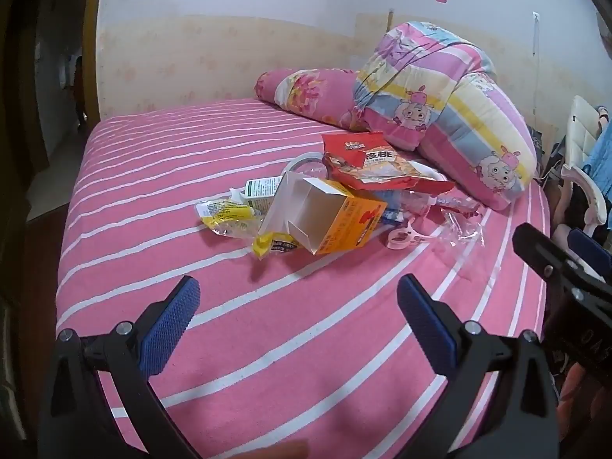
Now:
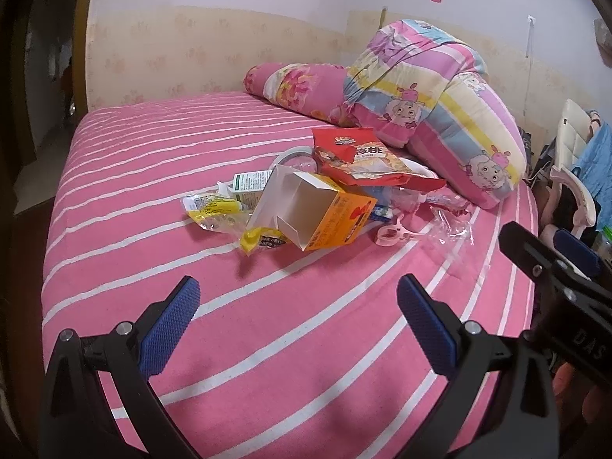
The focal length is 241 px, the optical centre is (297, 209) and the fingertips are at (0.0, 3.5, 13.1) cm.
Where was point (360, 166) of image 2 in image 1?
[370, 171]
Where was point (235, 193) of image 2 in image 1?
[247, 199]
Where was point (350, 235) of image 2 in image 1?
[361, 239]
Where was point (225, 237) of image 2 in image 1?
[238, 242]
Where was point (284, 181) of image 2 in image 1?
[295, 187]
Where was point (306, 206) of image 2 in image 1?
[317, 211]
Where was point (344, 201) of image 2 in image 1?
[353, 205]
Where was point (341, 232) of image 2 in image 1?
[352, 236]
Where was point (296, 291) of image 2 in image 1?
[309, 293]
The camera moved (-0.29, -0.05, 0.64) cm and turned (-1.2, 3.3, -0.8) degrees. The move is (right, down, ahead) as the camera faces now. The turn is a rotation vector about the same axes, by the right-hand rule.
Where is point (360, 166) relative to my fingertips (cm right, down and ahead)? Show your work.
Same point in image 1: (370, 171)
Lens distortion: small
Corrected for the turn = (370, 171) rotated by (1.2, -3.3, 0.8) degrees = (356, 167)
Disparity in x = 356 − 360 = -4 px, too small to triangulate
Depth by eye ≈ 33.2 cm
Right of the camera ≈ 9.0 cm
Down from the camera ≈ -6.1 cm
From the fingertips = (right, down, depth) − fingertips = (9.0, -6.1, 33.2) − (0.0, 3.5, 13.1) = (9.0, -9.6, 20.1) cm
Between the fingers? no
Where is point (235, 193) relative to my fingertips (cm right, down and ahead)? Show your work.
Same point in image 1: (247, 199)
Lens distortion: small
Corrected for the turn = (247, 199) rotated by (1.2, -3.3, 0.8) degrees = (232, 193)
Disparity in x = 232 − 235 = -3 px, too small to triangulate
Depth by eye ≈ 31.1 cm
Right of the camera ≈ -8.3 cm
Down from the camera ≈ -2.1 cm
From the fingertips = (right, down, depth) − fingertips = (-8.3, -2.1, 31.1) − (0.0, 3.5, 13.1) = (-8.3, -5.6, 18.0) cm
Between the fingers? no
